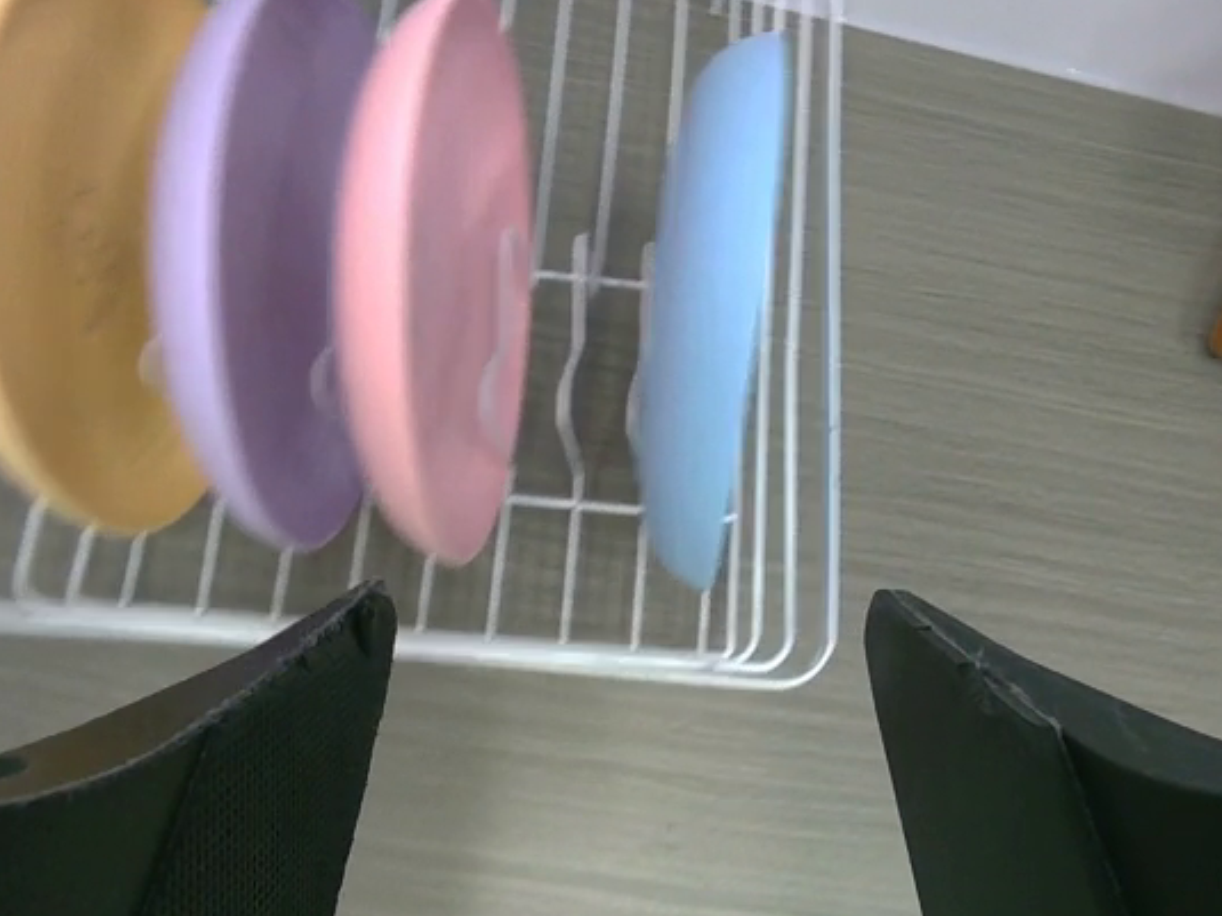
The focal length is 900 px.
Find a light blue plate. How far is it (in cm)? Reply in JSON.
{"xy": [725, 174], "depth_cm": 23.9}
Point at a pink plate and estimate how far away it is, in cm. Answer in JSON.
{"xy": [451, 135], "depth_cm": 30.8}
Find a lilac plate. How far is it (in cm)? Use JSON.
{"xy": [247, 174], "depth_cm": 25.7}
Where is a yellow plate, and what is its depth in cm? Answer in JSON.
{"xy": [58, 55], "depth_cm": 26.8}
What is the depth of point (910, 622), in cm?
12.4
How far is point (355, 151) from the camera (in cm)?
23.7
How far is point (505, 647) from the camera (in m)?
0.393
